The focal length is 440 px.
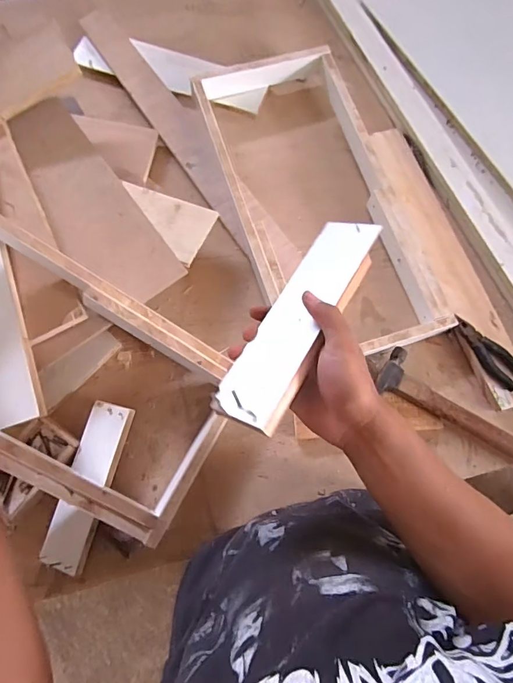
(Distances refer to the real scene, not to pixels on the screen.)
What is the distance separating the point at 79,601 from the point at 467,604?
118.8 cm

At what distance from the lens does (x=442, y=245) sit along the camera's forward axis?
0.777 m

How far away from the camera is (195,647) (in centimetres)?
37.9

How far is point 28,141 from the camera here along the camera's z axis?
740 mm

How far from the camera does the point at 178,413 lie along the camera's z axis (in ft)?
2.349

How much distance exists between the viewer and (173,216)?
0.741 m

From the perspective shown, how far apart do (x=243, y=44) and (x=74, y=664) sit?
5.159 feet

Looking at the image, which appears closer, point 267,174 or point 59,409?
point 59,409

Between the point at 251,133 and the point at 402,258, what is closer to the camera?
the point at 402,258

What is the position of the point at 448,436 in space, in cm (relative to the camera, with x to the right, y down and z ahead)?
(30.4, 15.1, 69.6)

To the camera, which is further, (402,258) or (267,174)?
(267,174)

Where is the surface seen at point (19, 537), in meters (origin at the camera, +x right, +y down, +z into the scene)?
(-0.347, 0.288, 0.644)

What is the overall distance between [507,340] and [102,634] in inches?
49.81

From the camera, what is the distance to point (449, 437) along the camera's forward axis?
69.6 cm

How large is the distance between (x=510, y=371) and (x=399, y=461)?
16.94 inches

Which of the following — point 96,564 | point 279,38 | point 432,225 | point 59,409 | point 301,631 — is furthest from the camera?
point 279,38

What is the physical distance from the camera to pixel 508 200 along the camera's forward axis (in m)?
0.785

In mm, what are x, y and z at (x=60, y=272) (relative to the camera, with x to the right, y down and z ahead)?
(-279, -98, 627)

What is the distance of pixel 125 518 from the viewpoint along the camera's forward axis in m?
0.595

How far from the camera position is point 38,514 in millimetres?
670

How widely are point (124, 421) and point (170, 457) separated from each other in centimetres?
9.4

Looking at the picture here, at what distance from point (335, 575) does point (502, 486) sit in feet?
4.122

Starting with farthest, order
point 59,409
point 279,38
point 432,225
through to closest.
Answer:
1. point 279,38
2. point 432,225
3. point 59,409
